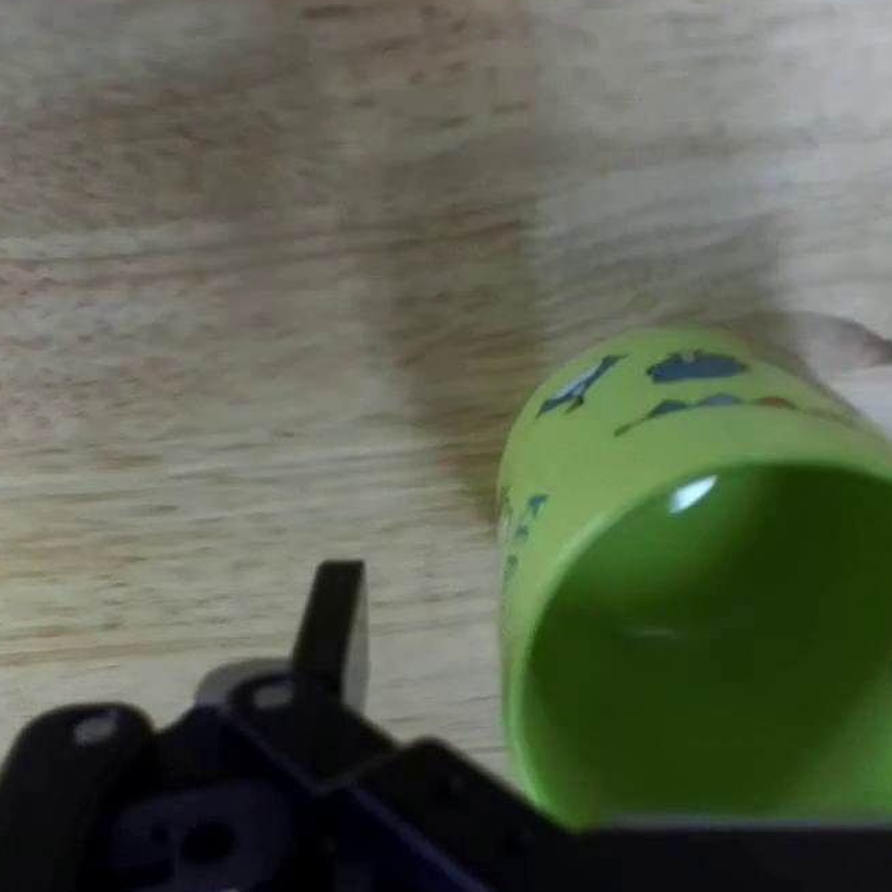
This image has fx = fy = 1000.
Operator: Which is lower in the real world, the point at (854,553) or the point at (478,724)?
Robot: The point at (478,724) is lower.
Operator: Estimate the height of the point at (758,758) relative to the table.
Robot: It's 5.9 cm up.
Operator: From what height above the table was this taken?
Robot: It's 23.2 cm up.
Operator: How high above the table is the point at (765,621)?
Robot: It's 1.6 cm up.
